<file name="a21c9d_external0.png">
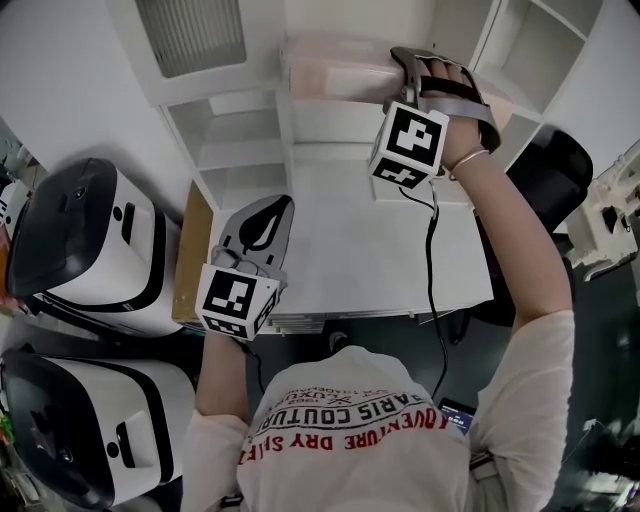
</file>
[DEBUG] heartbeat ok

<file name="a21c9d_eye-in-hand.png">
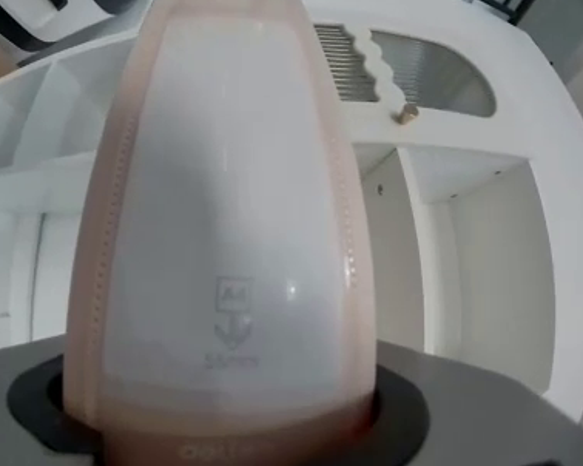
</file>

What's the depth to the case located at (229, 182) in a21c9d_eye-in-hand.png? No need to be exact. As far as I can tell, the case located at (229, 182) in a21c9d_eye-in-hand.png is 8 cm from the camera.
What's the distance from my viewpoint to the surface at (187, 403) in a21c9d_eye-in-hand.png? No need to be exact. From the lens, the surface at (187, 403) in a21c9d_eye-in-hand.png is about 6 cm away.
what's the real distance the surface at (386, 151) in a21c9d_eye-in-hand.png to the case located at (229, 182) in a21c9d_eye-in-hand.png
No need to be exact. Measured point to point, the surface at (386, 151) in a21c9d_eye-in-hand.png and the case located at (229, 182) in a21c9d_eye-in-hand.png are 26 cm apart.
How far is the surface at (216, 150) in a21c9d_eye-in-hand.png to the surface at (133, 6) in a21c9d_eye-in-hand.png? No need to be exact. A string stretched from the surface at (216, 150) in a21c9d_eye-in-hand.png to the surface at (133, 6) in a21c9d_eye-in-hand.png would measure 103 cm.
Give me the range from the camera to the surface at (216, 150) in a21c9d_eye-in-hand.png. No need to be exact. The estimated depth of the surface at (216, 150) in a21c9d_eye-in-hand.png from the camera is 8 cm.
